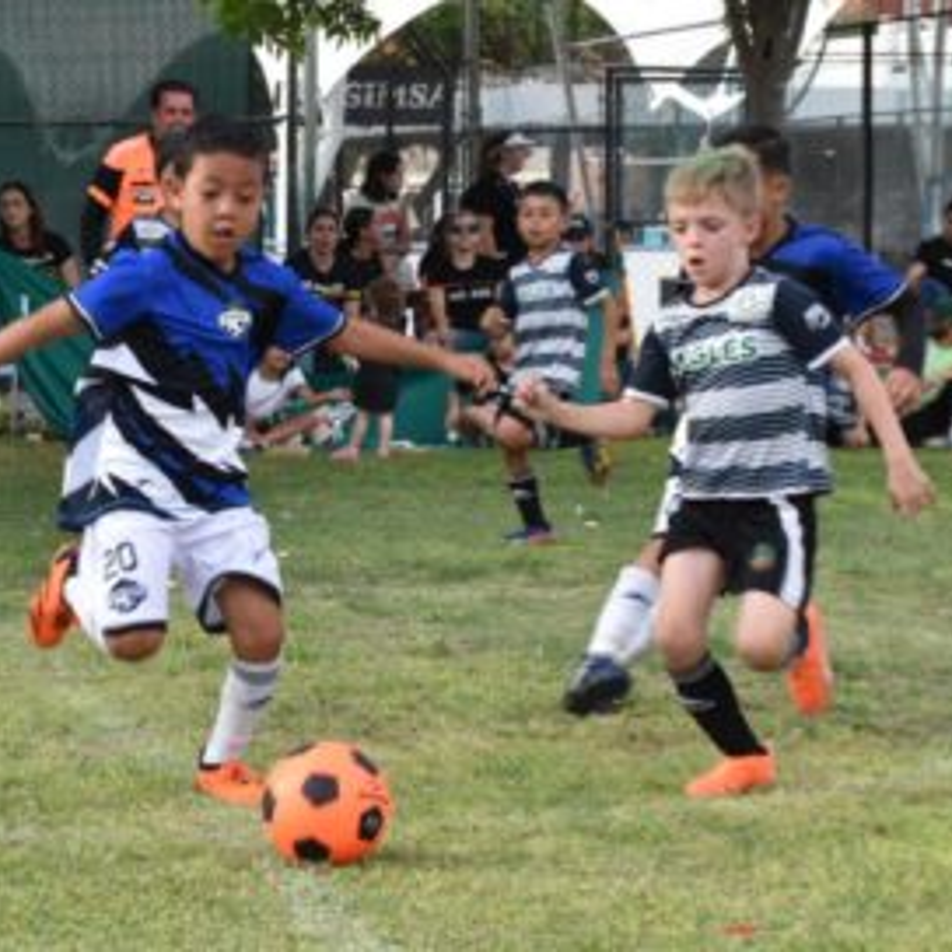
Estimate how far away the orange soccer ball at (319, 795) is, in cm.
695.7
